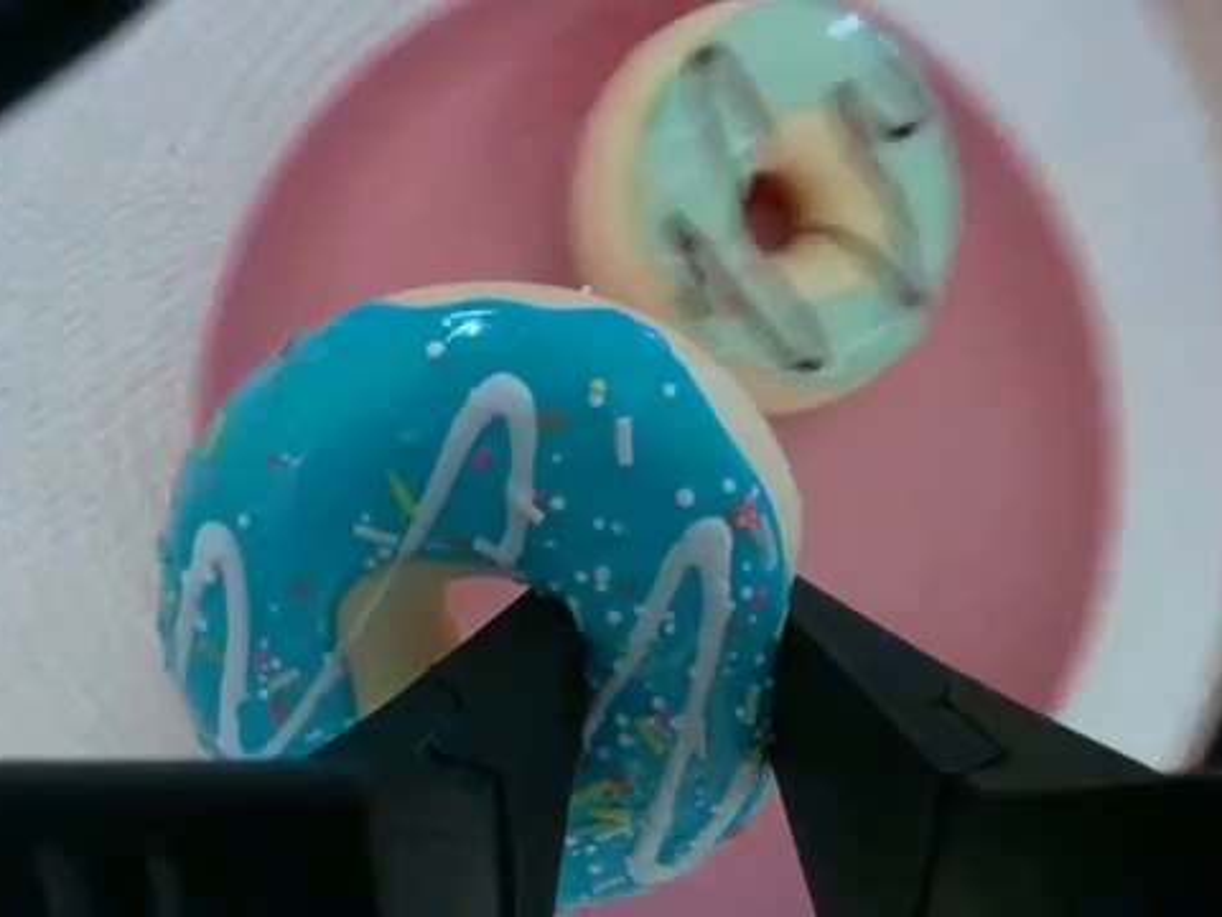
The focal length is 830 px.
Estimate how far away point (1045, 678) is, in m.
0.19
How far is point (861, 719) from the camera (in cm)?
7.2
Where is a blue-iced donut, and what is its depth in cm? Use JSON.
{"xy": [479, 561], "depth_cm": 8.7}
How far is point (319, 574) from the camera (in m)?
0.09
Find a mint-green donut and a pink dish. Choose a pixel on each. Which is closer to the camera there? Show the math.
Mint-green donut: pixel (772, 166), depth ≈ 16.0 cm
Pink dish: pixel (1052, 459), depth ≈ 19.6 cm
Comparison: 16.0 < 19.6
Answer: mint-green donut
